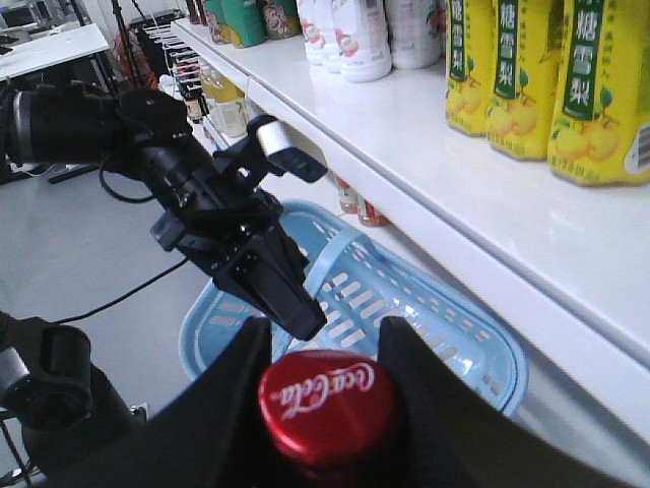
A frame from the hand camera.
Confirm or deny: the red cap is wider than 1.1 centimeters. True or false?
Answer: true
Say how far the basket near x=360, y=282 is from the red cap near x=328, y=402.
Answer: About 47.3 centimeters apart.
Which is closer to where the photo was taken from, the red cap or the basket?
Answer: It looks like the red cap is nearer.
